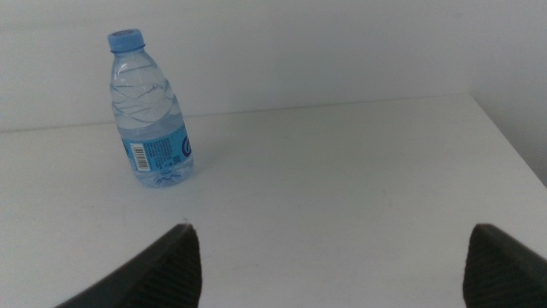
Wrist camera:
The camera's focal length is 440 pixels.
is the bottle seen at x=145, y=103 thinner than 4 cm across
Nope.

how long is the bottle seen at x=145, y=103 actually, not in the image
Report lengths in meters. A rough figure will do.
0.17 m or so.

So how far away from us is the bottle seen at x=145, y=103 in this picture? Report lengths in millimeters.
The bottle seen at x=145, y=103 sits about 439 mm away.

